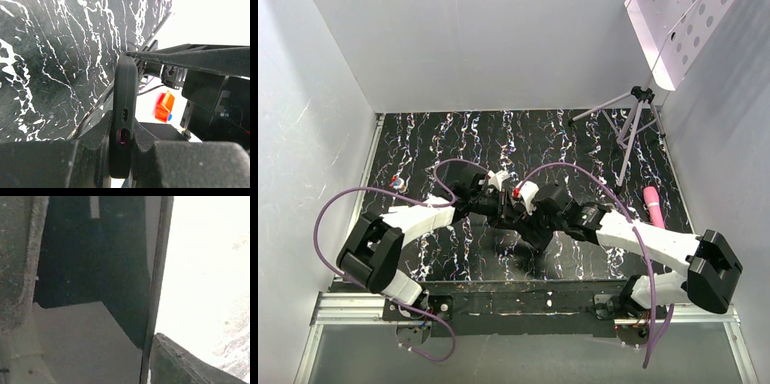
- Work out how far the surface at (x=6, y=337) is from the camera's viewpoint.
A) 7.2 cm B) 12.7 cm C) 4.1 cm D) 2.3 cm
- B
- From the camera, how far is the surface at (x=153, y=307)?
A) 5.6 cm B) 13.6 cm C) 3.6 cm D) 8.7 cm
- B
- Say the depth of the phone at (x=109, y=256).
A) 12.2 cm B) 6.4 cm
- A
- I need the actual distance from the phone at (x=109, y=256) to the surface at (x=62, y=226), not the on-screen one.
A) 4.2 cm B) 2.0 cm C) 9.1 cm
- B
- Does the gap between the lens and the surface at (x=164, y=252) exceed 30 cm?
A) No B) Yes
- A
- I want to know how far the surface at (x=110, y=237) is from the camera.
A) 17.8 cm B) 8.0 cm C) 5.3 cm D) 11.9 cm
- D
